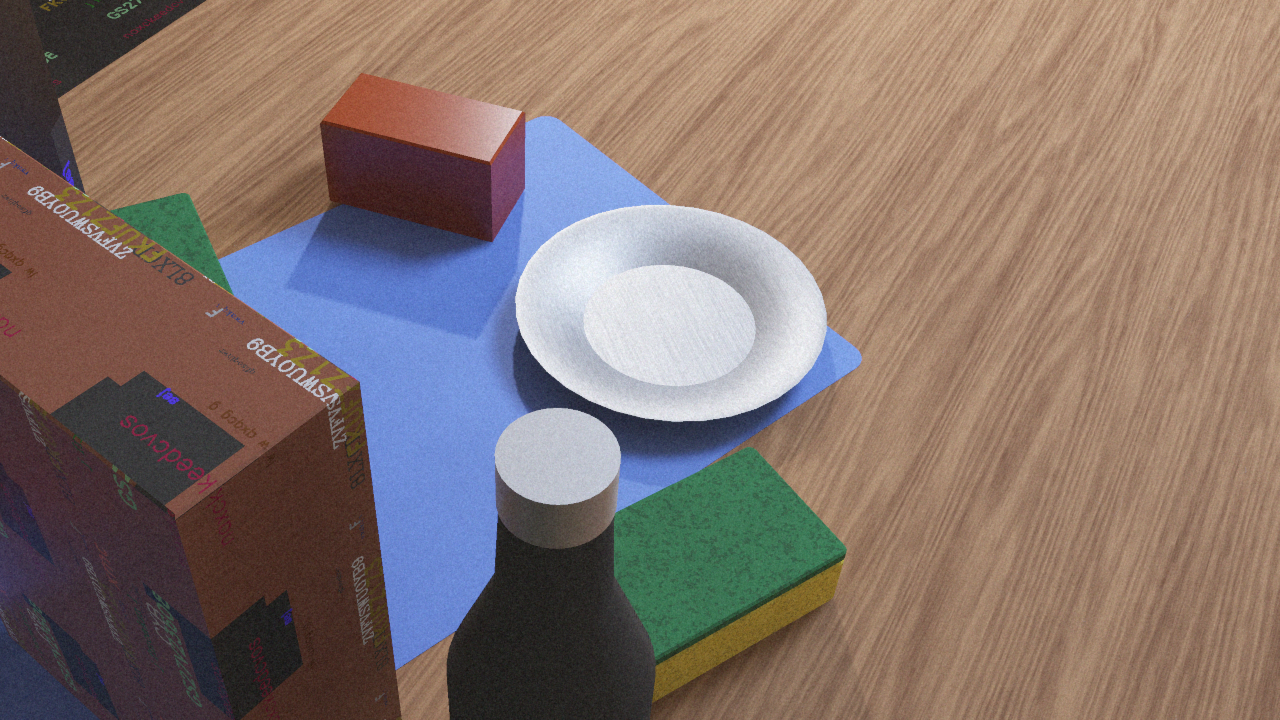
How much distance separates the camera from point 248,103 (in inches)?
31.29

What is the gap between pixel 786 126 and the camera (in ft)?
2.665

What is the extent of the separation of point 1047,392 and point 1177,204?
18.8cm

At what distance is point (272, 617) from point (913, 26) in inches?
25.96

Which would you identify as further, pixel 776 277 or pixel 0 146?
pixel 776 277

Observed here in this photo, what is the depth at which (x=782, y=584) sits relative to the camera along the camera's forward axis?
53.9cm

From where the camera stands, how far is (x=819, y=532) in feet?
1.832

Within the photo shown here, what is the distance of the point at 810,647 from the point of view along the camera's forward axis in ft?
1.839

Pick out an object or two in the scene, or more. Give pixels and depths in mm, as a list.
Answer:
- sponge (721, 564): 544 mm

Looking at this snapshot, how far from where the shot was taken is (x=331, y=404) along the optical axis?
1.159 ft

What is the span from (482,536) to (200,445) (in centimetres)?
25.9

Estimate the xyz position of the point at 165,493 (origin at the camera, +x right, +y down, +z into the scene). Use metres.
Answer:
(-0.115, 0.032, 0.328)

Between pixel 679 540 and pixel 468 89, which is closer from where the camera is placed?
pixel 679 540

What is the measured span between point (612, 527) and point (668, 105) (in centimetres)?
52.0

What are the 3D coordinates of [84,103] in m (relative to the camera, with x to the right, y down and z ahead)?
(-0.321, -0.148, 0.785)

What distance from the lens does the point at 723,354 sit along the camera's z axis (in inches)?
26.36

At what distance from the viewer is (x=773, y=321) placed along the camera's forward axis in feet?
2.236
